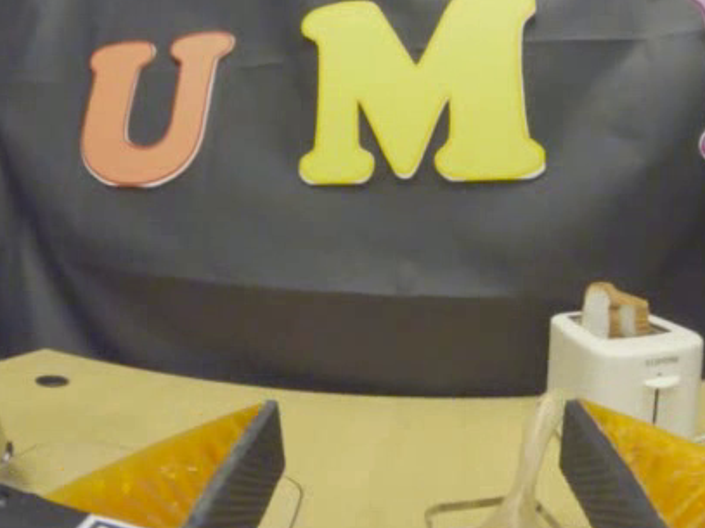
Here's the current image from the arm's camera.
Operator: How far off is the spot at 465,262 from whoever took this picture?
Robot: The spot at 465,262 appears at a camera distance of 765 mm.
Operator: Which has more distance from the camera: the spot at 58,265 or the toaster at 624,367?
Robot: Comparing the spot at 58,265 and the toaster at 624,367, the more distant object is the spot at 58,265.
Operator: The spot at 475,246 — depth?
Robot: The camera is separated from the spot at 475,246 by 757 mm.
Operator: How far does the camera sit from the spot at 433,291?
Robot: From where the picture was taken, the spot at 433,291 is about 782 mm away.
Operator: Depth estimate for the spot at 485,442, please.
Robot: The spot at 485,442 sits 647 mm from the camera.
